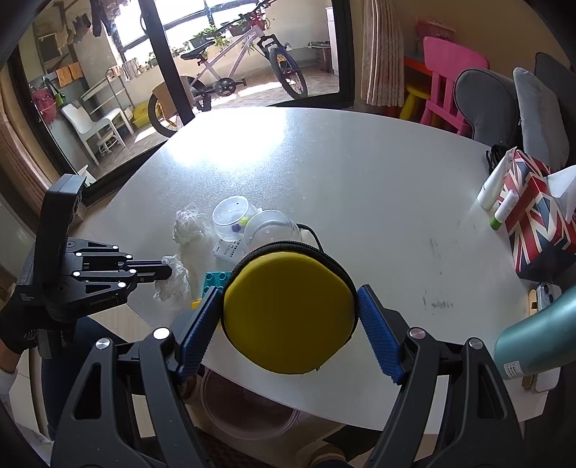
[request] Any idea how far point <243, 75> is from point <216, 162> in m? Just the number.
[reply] 2.569
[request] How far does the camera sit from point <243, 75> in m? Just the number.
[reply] 2.168
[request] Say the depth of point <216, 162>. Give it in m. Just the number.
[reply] 0.389
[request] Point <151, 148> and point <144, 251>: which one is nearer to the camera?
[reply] point <144, 251>
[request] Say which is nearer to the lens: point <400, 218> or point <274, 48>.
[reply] point <400, 218>
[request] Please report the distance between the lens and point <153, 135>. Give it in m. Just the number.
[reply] 1.712
